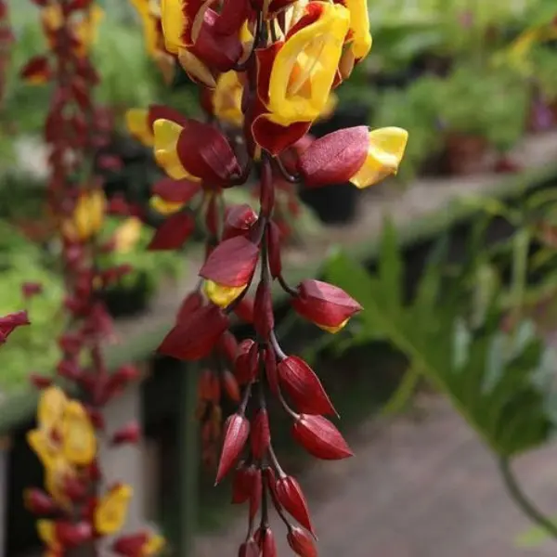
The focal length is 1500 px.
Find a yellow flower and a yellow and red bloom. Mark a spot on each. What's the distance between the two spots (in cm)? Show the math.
Yellow flower: at (78, 435), depth ≈ 96.6 cm
Yellow and red bloom: at (353, 157), depth ≈ 65.7 cm
Offset across the image ≈ 22.3 cm
Depth offset = 96.6 - 65.7 = 30.9 cm
Straight-line distance = sqrt(offset across the image^2 + depth offset^2) = sqrt(22.3^2 + 30.9^2) = 38.1 cm
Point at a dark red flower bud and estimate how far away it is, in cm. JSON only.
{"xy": [232, 443], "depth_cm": 63.7}
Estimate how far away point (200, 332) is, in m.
0.648
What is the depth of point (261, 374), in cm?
65.4
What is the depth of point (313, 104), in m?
0.630
